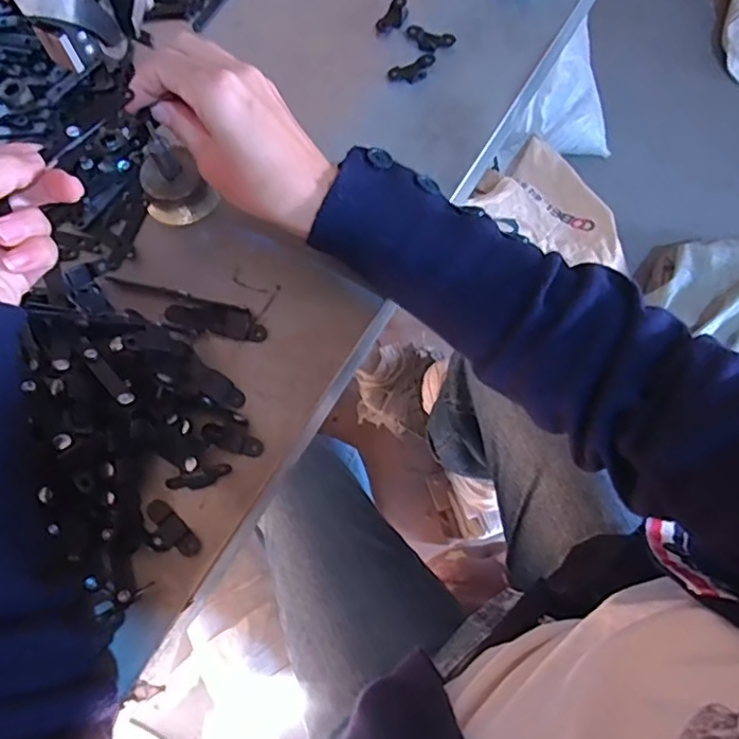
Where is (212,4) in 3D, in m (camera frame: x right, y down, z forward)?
(-0.113, -0.263, 0.442)

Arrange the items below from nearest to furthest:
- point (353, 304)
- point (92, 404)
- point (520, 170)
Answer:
point (92, 404), point (353, 304), point (520, 170)

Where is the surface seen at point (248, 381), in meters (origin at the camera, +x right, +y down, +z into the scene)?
(-0.068, 0.007, 0.344)

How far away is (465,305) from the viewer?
0.323m

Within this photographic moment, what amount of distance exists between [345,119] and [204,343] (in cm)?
18.0

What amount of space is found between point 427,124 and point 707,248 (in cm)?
106.0

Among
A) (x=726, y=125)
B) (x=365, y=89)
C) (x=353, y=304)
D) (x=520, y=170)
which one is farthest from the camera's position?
(x=726, y=125)

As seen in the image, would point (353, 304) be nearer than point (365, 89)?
Yes

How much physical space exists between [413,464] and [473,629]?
643 millimetres

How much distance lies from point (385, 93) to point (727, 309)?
1.036 meters

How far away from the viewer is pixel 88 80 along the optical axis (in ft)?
1.357

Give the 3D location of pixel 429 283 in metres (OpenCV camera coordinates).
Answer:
(0.032, -0.046, 0.325)

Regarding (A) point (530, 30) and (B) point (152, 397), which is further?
(A) point (530, 30)

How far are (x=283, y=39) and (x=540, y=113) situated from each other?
3.396ft

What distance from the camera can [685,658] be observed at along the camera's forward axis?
238 mm

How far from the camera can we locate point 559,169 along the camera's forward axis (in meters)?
1.289

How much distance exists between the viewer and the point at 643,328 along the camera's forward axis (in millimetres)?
303

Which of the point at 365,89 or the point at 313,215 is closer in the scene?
the point at 313,215

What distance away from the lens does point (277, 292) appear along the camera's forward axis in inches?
14.32

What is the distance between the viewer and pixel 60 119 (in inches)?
15.86

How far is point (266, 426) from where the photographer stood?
336 mm

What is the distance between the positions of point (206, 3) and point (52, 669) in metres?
0.432

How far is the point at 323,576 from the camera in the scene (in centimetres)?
57.0
